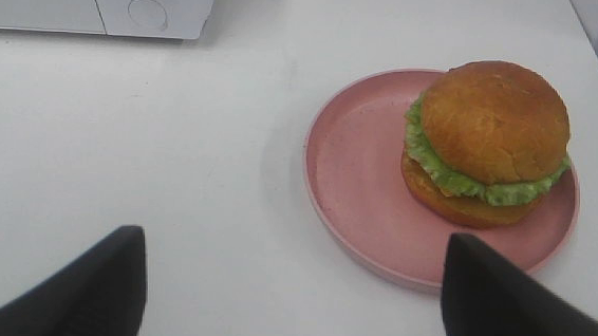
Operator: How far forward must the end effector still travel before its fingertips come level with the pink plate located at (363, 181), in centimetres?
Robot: 27.1 cm
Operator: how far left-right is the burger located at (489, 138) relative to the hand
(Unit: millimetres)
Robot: 124 mm to the right
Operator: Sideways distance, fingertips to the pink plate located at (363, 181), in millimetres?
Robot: 55 mm to the right
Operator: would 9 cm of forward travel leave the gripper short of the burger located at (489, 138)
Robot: Yes
